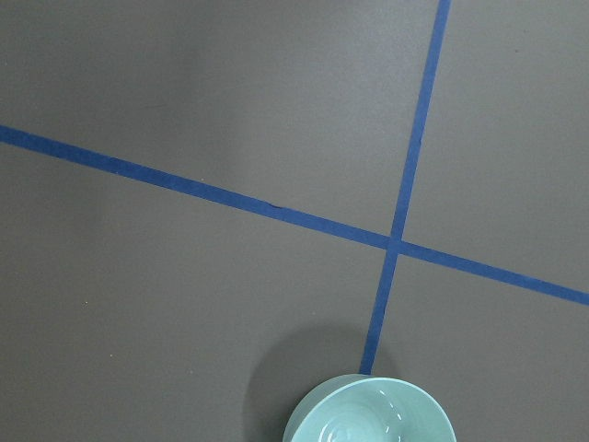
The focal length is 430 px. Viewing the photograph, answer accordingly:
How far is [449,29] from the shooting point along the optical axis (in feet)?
1.111

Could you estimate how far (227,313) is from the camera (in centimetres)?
29.1

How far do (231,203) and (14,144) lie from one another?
13.8 cm

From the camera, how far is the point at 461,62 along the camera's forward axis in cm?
34.0

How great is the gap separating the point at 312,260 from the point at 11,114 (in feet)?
0.703

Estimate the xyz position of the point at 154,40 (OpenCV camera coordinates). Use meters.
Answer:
(-0.093, -0.122, 0.284)

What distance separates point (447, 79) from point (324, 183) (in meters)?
0.133

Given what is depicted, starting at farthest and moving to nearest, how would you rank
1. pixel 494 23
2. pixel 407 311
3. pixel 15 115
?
pixel 494 23 → pixel 407 311 → pixel 15 115

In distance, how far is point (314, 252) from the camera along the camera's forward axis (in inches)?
12.08

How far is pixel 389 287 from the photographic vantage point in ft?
1.051

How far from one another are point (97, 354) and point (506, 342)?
1.002ft

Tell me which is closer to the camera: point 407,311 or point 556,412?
point 407,311

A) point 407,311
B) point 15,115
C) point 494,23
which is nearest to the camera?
point 15,115

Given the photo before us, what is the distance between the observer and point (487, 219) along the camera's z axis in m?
0.342

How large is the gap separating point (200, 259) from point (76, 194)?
0.286 feet

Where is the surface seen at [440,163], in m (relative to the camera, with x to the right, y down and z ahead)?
(0.114, -0.046, 0.333)

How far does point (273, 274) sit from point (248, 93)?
128mm

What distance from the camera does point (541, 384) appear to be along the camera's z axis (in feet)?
1.151

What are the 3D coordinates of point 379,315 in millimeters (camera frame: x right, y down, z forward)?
(63, 69, 318)

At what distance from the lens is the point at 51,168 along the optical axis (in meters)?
0.268

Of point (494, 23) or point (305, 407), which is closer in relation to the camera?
point (305, 407)

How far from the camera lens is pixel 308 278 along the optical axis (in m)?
0.305
